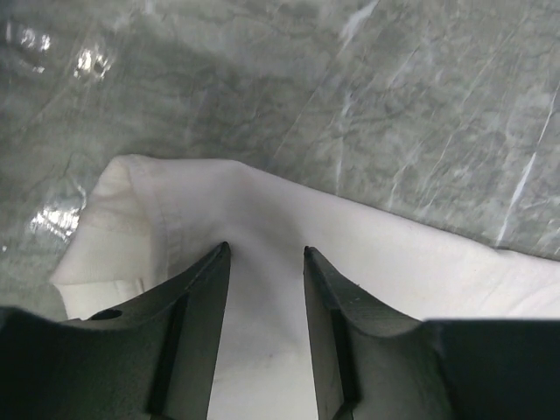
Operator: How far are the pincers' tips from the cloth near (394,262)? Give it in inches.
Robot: 3.2in
